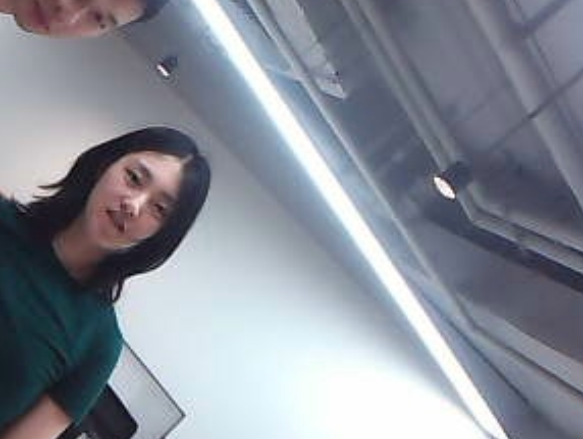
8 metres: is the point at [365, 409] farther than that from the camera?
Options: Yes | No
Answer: No
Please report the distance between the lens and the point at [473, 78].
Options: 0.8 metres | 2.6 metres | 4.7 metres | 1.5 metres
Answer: 4.7 metres
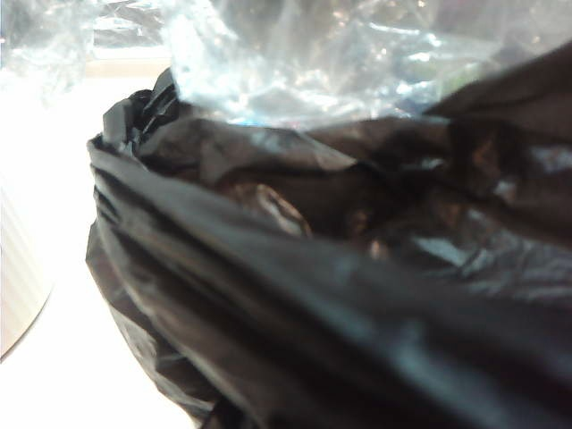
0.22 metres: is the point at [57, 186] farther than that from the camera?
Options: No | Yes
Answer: Yes
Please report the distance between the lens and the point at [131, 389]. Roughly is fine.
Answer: 0.2 metres.
